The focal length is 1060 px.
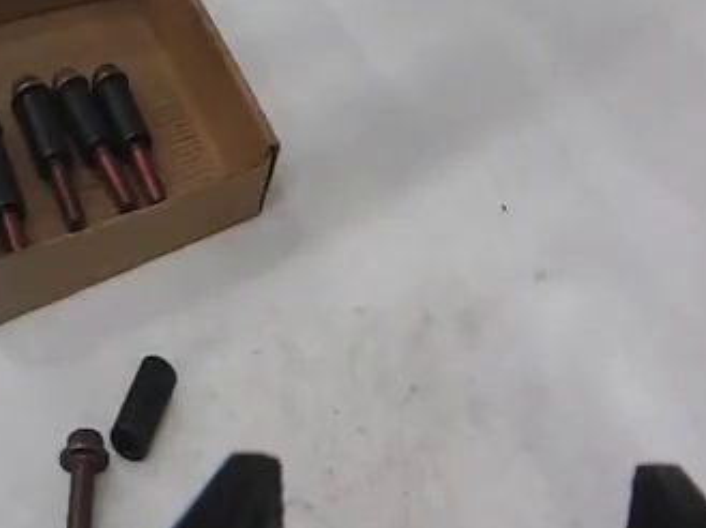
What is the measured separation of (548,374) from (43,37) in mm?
288

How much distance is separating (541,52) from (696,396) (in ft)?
0.771

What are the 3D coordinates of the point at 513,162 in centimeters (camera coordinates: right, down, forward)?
(8.6, -5.5, 56.0)

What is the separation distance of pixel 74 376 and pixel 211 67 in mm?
157

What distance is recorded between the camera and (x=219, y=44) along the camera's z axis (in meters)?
0.490

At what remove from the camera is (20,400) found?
415 mm

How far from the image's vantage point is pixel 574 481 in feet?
1.463

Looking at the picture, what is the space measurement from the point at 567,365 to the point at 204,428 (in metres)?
0.168

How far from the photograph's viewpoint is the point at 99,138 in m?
0.472

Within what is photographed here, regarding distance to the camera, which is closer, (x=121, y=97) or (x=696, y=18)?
(x=121, y=97)

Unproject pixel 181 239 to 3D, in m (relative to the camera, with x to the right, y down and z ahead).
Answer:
(-0.073, -0.011, 0.465)

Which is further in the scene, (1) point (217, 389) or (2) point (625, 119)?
(2) point (625, 119)

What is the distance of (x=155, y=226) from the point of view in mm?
445

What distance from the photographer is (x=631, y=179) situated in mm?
575

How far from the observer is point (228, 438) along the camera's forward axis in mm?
423

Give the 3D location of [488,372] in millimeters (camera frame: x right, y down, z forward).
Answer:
(60, 48, 472)

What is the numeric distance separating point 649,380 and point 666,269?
7.5 cm

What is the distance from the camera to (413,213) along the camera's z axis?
0.520m

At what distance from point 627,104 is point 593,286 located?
0.149m

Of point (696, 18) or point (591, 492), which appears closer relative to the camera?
point (591, 492)

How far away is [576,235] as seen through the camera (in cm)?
53.9
